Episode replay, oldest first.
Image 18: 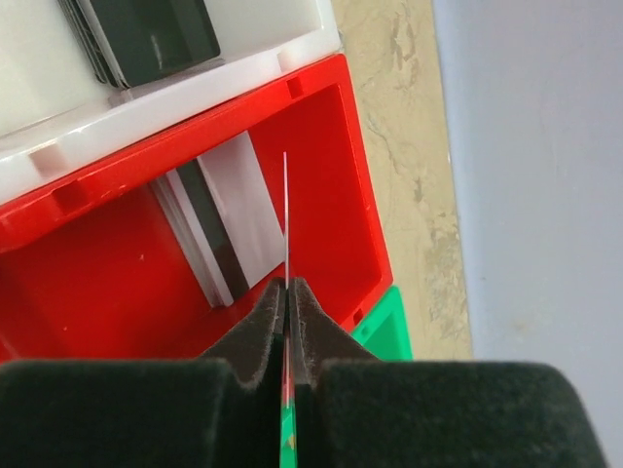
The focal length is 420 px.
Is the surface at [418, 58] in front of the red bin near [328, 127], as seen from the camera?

Nope

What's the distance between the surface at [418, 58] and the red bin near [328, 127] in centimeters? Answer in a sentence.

The Euclidean distance from the surface at [418, 58] to the red bin near [328, 127] measures 22.4 cm.

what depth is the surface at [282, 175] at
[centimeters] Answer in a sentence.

Along the camera's viewing axis, the surface at [282, 175] is 22.7 cm out.

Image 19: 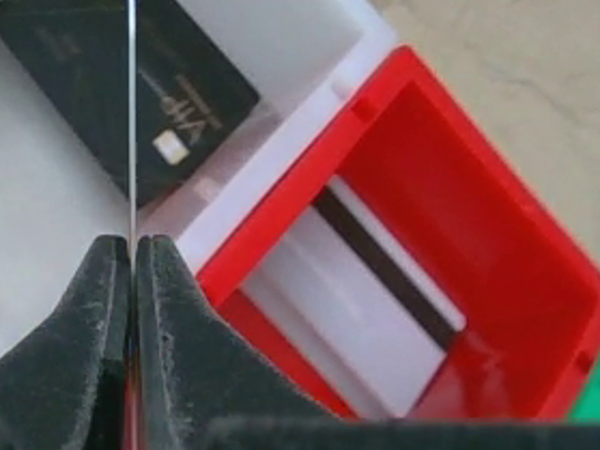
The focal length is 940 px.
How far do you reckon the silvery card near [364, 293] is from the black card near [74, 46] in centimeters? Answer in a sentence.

The actual distance between the silvery card near [364, 293] and the black card near [74, 46] is close to 14.4 cm.

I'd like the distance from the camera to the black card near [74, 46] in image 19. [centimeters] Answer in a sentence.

In camera coordinates, the black card near [74, 46] in image 19 has a depth of 32.1 cm.

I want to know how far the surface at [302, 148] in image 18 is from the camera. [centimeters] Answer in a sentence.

The estimated depth of the surface at [302, 148] in image 18 from the camera is 20.6 cm.

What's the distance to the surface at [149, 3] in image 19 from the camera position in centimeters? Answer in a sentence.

The estimated depth of the surface at [149, 3] in image 19 from the camera is 34.1 cm.

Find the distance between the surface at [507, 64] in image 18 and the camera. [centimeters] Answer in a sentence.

The surface at [507, 64] in image 18 sits 39.8 cm from the camera.

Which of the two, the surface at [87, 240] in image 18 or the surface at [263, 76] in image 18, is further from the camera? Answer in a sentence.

Depth comparison of the surface at [87, 240] in image 18 and the surface at [263, 76] in image 18: the farther is the surface at [87, 240] in image 18.

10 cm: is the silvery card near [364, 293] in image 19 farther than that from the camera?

Yep

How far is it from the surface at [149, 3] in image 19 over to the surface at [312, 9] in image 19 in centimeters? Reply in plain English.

Straight-line distance, the surface at [149, 3] in image 19 to the surface at [312, 9] in image 19: 6.7 cm.

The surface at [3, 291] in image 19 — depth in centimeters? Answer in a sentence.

The depth of the surface at [3, 291] in image 19 is 30.1 cm.

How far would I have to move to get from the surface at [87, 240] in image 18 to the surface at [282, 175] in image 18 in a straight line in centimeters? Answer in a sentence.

The real-world distance between the surface at [87, 240] in image 18 and the surface at [282, 175] in image 18 is approximately 10.1 cm.

